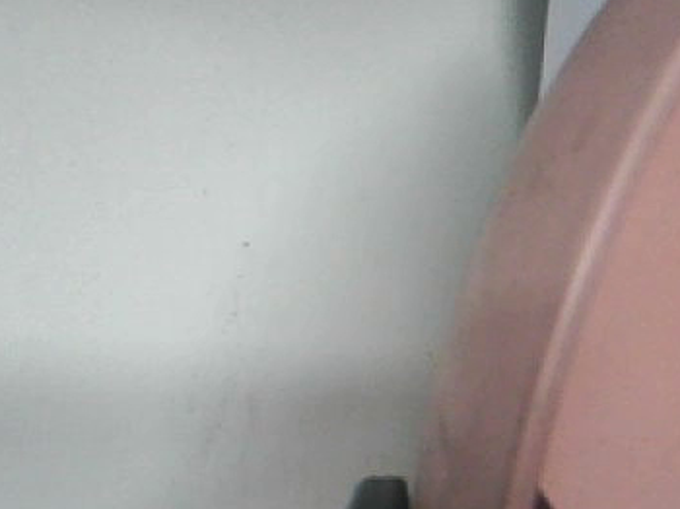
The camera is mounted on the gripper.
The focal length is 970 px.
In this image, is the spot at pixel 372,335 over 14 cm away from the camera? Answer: Yes
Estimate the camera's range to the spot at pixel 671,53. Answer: 8.2 cm
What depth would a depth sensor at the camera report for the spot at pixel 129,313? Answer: 17.1 cm
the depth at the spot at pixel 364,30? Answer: 19.1 cm
